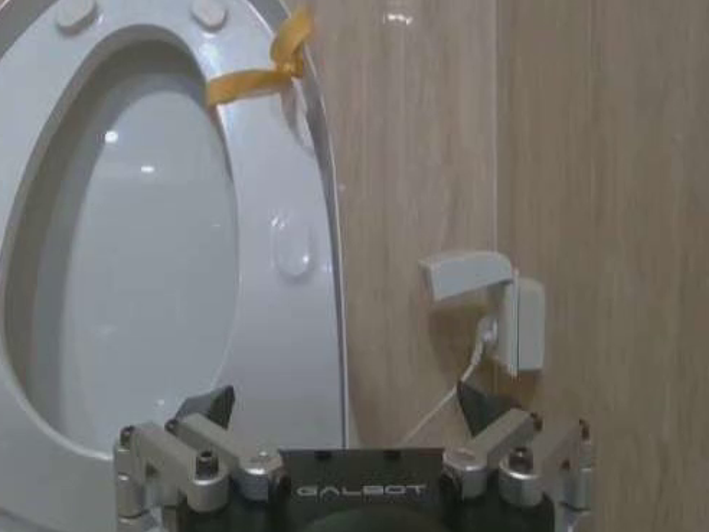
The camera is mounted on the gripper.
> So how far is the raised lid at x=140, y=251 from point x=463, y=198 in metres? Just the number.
0.470
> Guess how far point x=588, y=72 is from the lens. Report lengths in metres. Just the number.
0.530
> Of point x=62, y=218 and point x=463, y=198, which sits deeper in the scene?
point x=463, y=198
